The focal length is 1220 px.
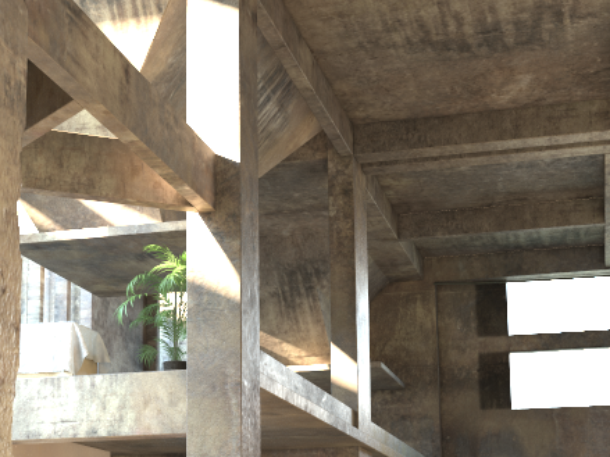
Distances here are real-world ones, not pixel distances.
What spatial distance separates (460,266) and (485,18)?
12724 millimetres

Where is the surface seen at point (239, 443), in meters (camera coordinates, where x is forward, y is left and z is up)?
(12.62, 0.68, -2.25)

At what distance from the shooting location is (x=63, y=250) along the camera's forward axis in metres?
16.6

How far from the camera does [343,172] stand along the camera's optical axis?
21017mm

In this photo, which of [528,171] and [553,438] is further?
[553,438]

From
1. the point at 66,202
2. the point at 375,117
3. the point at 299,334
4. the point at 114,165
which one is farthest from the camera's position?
the point at 299,334

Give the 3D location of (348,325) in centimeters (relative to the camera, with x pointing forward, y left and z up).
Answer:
(2027, -71, -162)

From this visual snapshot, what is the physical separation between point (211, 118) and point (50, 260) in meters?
4.53

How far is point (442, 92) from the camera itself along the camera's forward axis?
65.3ft

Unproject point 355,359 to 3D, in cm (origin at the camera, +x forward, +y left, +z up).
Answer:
(2009, -83, -216)

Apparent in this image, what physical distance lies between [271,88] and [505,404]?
12.9m

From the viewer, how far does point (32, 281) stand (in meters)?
18.6

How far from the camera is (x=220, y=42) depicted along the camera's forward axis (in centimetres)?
1393

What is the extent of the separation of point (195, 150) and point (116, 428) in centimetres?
321

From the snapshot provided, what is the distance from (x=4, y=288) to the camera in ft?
21.4

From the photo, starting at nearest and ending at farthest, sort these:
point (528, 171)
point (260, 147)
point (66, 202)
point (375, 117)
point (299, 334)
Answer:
point (66, 202) < point (260, 147) < point (375, 117) < point (528, 171) < point (299, 334)

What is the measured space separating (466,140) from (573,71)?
7.37 ft

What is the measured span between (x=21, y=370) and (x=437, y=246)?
15.7 metres

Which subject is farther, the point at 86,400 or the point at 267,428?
the point at 267,428

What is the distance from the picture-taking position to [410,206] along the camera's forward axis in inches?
1012

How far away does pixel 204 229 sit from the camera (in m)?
13.4

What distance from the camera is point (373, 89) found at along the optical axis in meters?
19.8
